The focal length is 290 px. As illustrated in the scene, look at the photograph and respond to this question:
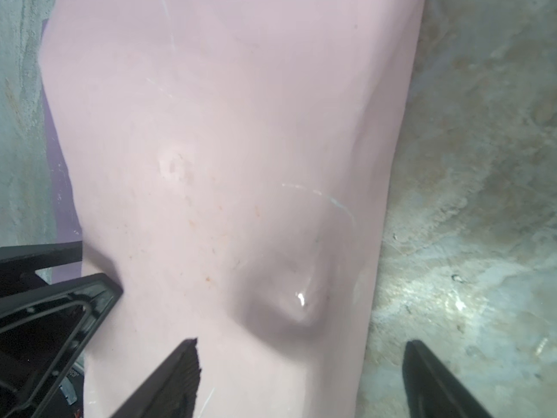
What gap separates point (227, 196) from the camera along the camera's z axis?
11.2cm

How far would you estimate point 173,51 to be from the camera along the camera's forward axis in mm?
101

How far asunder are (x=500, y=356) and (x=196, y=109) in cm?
17.0

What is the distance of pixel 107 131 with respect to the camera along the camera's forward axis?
0.389ft

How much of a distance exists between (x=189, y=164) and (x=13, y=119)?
39.7cm

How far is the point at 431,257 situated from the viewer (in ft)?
0.46

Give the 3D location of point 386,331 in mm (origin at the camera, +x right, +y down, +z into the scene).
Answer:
(61, 64, 163)

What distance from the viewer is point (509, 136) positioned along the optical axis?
113 millimetres

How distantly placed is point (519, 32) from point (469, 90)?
25mm

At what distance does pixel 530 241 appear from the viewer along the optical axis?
0.384ft

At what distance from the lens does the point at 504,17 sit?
0.344 ft

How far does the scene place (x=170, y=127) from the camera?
0.11m

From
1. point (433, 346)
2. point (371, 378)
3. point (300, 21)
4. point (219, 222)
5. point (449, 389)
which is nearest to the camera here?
point (449, 389)

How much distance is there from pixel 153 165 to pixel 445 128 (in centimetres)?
12.4

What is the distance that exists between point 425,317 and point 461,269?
3.1cm

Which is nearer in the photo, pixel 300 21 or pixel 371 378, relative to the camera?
pixel 300 21

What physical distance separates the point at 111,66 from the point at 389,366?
192 millimetres

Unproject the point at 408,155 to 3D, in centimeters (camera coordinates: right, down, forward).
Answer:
(6.3, -2.5, 13.5)

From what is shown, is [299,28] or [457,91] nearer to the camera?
[299,28]

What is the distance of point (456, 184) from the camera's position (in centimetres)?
12.8

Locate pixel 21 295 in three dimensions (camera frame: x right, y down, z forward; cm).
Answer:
(-11.4, 3.6, 14.2)

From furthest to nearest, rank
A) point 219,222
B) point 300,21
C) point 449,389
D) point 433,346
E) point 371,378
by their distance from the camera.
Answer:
point 371,378 → point 433,346 → point 219,222 → point 300,21 → point 449,389
